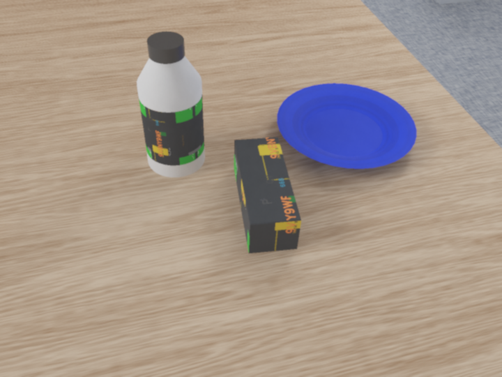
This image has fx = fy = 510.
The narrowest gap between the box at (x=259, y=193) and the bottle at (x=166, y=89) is 1.2in.
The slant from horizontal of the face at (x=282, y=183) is 0 degrees.
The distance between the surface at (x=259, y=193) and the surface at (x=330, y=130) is 6.0in.
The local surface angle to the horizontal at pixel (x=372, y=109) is 27 degrees.
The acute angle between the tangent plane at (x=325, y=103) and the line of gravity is 61 degrees.
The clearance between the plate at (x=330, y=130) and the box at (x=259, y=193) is 0.8in.
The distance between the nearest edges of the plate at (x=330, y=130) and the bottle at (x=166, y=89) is 3.0in.
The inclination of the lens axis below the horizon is 45 degrees.
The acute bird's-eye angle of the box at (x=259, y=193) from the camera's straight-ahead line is 10 degrees.
